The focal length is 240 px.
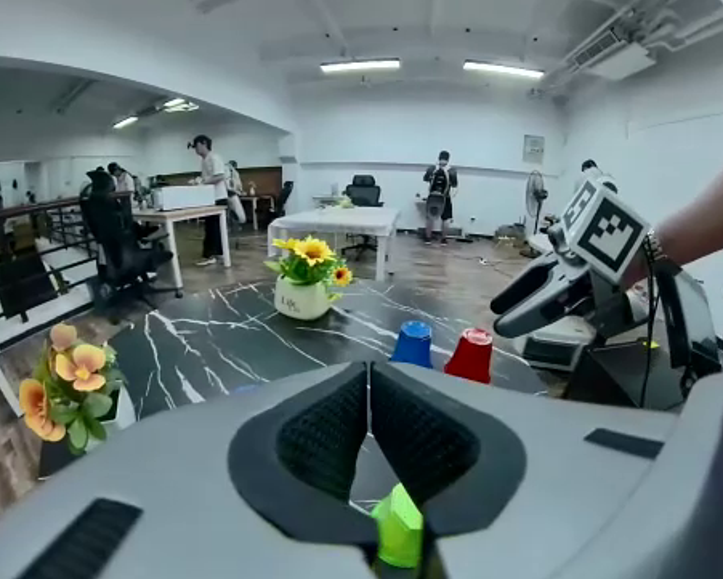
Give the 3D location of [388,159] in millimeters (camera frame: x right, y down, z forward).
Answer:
(558, -2630, 4434)

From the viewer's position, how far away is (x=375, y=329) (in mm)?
509

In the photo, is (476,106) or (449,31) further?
(476,106)

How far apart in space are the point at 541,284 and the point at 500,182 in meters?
5.20

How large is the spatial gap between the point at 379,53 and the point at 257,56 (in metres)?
2.13

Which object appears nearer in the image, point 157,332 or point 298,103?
point 157,332

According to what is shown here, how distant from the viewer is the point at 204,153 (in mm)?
2476

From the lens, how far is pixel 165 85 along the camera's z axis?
172.0 cm

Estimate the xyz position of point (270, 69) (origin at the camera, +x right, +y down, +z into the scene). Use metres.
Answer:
(-1.739, -3.956, 3.171)

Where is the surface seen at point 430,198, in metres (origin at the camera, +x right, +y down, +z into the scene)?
(1.183, -1.535, 3.815)

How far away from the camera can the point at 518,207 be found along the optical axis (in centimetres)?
433.7

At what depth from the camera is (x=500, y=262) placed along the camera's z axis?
3.48 m

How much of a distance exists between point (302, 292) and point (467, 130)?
5.10 m

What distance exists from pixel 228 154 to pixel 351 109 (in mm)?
3053

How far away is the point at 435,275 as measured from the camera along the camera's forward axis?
2979mm

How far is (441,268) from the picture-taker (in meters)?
3.22

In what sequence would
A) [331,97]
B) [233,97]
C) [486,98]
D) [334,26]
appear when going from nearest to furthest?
[334,26] → [233,97] → [486,98] → [331,97]

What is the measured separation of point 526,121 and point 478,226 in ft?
8.09

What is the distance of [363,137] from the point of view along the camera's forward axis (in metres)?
4.32

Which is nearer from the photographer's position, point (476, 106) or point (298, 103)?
point (476, 106)

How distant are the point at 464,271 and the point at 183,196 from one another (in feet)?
11.75

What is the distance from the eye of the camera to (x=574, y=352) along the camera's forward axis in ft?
3.81

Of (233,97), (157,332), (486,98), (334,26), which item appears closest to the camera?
(157,332)
